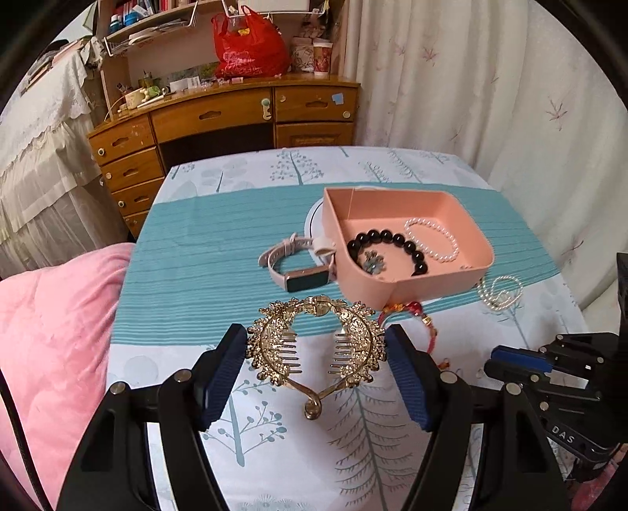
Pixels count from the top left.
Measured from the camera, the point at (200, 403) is 6.4 centimetres away.
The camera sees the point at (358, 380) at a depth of 10.6 centimetres.
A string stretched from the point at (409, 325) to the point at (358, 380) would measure 12.4 centimetres.
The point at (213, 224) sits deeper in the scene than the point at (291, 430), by 13.5 centimetres.
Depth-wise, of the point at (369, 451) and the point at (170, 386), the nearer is the point at (170, 386).
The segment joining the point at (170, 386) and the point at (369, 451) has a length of 15.5 centimetres.
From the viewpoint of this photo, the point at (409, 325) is 20.8 centimetres away.
